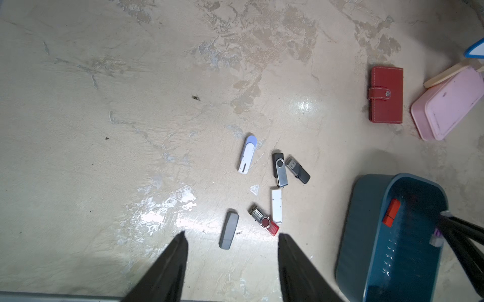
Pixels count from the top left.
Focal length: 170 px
### How far is the small grey flash drive near (227, 234) from the end of the gripper fingers?
7.4 in.

### How far is the whitish usb flash drive near (251, 142) beyond where the jaws currently end, along the gripper axis?
7.4 in.

### am i left of the whitish usb flash drive near (251, 142)
Write 1 for yes and 0 for no.
1

